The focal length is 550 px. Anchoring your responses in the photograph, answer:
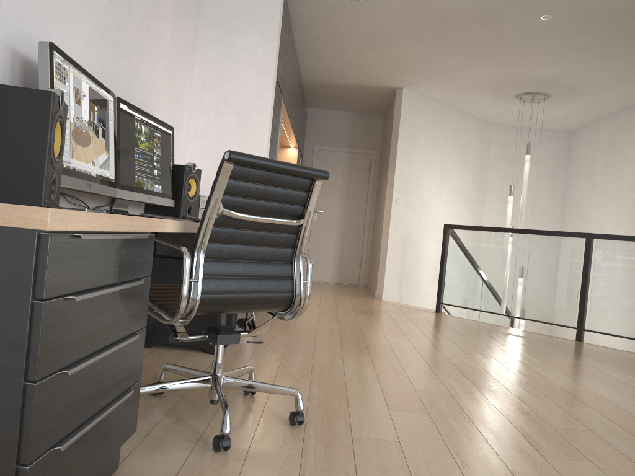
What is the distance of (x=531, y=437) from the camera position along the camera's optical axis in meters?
2.27

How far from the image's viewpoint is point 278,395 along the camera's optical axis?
251cm

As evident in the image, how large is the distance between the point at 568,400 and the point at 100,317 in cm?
254

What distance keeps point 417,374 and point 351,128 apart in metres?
5.95

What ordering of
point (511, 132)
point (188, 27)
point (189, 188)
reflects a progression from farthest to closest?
point (511, 132) > point (188, 27) > point (189, 188)

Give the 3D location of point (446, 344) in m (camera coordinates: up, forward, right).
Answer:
(-0.82, 4.24, 1.00)

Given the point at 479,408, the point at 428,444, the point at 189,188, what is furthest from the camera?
the point at 189,188

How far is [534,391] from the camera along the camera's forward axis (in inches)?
120

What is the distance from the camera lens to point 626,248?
4.84 metres

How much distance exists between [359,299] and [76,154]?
507cm

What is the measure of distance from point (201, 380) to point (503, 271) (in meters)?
4.27

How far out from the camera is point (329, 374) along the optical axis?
2968 millimetres

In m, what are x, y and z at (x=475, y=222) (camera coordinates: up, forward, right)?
(0.23, 8.39, 2.41)

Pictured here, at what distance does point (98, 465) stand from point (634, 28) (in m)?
5.06

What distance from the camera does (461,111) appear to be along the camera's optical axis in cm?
790

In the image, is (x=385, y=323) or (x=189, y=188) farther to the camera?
(x=385, y=323)

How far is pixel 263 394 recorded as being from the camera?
2.50 m

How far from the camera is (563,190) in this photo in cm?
851

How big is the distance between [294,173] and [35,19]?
1.07 metres

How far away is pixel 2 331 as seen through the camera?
101 cm

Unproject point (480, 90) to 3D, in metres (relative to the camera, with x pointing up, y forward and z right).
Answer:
(1.81, 6.74, 1.99)

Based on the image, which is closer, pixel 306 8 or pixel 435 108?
pixel 306 8

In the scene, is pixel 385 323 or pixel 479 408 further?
pixel 385 323
